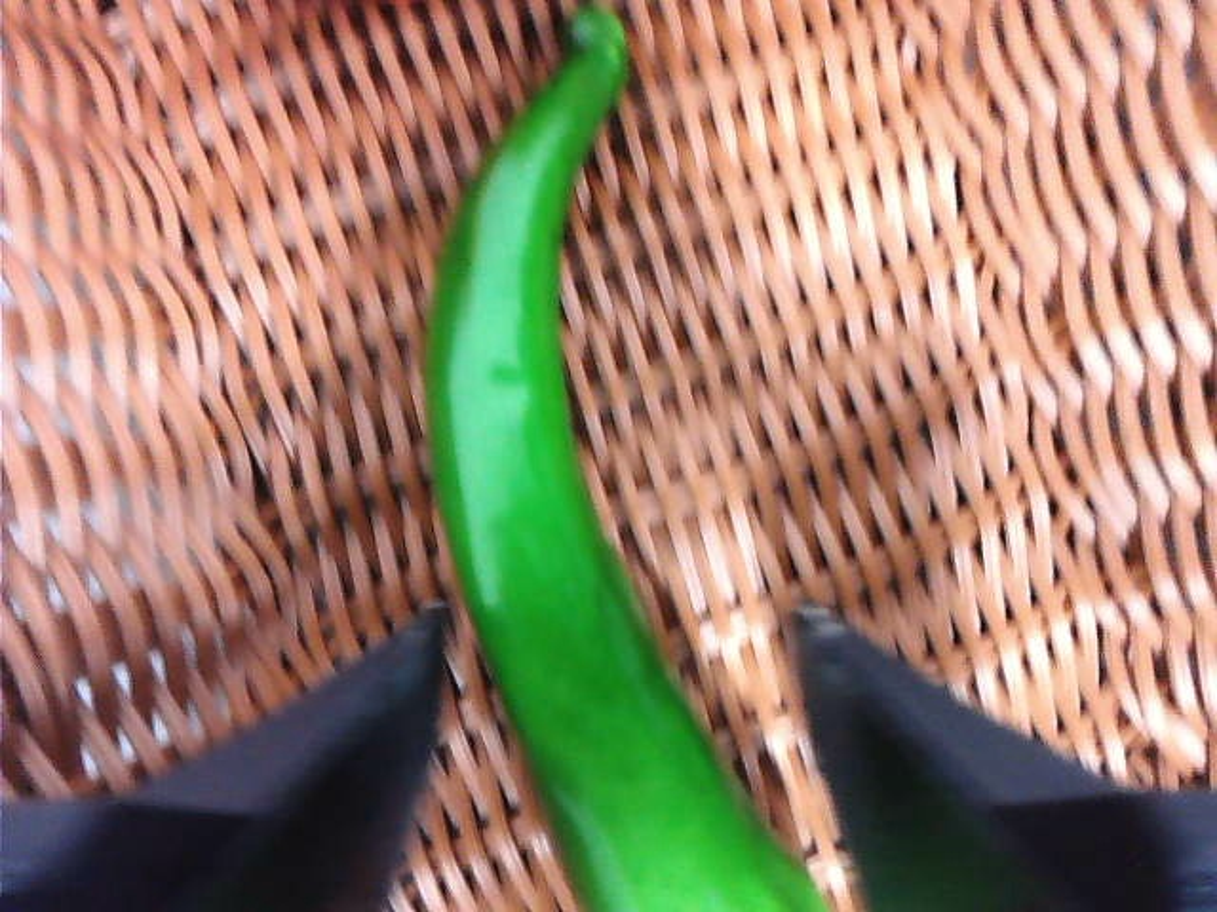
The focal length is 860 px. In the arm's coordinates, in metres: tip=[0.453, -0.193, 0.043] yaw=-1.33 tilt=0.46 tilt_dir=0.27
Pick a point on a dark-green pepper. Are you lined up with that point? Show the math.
Dark-green pepper: at (660, 835)
Where the gripper would land: (622, 631)
Gap right in the image ≈ 0.006 m
Gap up in the image ≈ -0.025 m
Image right, in the arm's axes = (cos(yaw), sin(yaw)) = (cos(-1.33), sin(-1.33)) = (0.238, -0.971)
Image up, in the arm's axes = (-sin(yaw), cos(yaw)) = (0.971, 0.238)
Move = gap right · image right + gap up · image up = 0.006 · (0.238, -0.971) + (-0.025) · (0.971, 0.238) = (-0.023, -0.012) m
New position = tip + move = (0.453, -0.193) + (-0.023, -0.012) = (0.430, -0.205) m
Distance to move = √((-0.023)² + (-0.012)²) = 0.026 m
Lined up (within 0.02 m)? 0.026 ≥ 0.02, so no
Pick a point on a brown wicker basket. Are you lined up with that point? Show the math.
Brown wicker basket: at (888, 284)
Where the gripper would land: (622, 631)
Gap right in the image ≈ 0.048 m
Gap up in the image ≈ 0.059 m
Image right, in the arm's axes = (cos(yaw), sin(yaw)) = (cos(-1.33), sin(-1.33)) = (0.238, -0.971)
Image up, in the arm's axes = (-sin(yaw), cos(yaw)) = (0.971, 0.238)
Move = gap right · image right + gap up · image up = 0.048 · (0.238, -0.971) + 0.059 · (0.971, 0.238) = (0.069, -0.033) m
New position = tip + move = (0.453, -0.193) + (0.069, -0.033) = (0.522, -0.226) m
Distance to move = √(0.069² + (-0.033)²) = 0.076 m
Lined up (within 0.02 m)? 0.076 ≥ 0.02, so no
